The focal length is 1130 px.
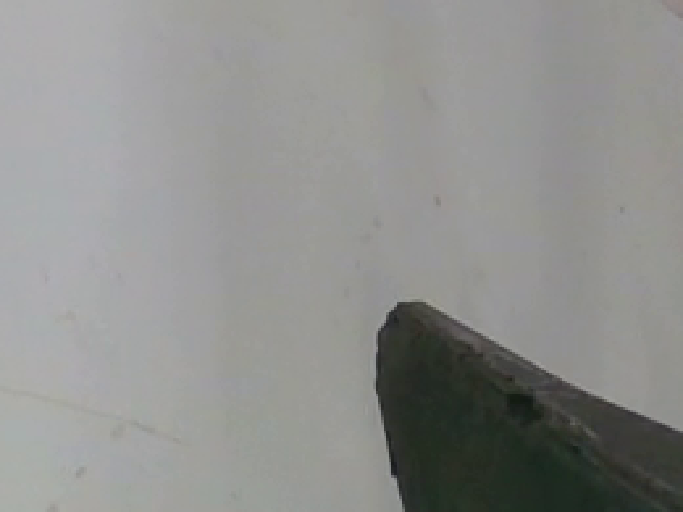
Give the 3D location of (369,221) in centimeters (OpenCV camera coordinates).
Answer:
(0.8, -1.4, 46.5)

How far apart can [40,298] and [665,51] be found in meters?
0.53

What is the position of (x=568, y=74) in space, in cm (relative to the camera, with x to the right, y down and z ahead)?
(11.5, -9.7, 64.3)

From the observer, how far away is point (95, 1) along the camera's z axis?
15.46 inches

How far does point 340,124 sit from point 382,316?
0.08 m

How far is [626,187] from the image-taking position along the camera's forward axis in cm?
64.1

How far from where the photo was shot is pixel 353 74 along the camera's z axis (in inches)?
19.48

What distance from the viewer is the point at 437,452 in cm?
13.4

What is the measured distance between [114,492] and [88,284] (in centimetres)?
6.4

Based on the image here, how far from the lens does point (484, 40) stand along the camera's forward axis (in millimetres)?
591

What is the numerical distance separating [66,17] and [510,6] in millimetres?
309

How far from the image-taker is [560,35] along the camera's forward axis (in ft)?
2.15

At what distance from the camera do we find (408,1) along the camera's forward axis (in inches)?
21.70

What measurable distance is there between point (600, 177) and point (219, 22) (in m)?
0.26

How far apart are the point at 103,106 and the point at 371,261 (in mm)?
131

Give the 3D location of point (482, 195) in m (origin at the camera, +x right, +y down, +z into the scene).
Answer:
(0.059, -0.028, 0.533)

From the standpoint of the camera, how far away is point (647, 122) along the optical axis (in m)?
0.69

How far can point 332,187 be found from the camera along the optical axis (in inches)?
17.93
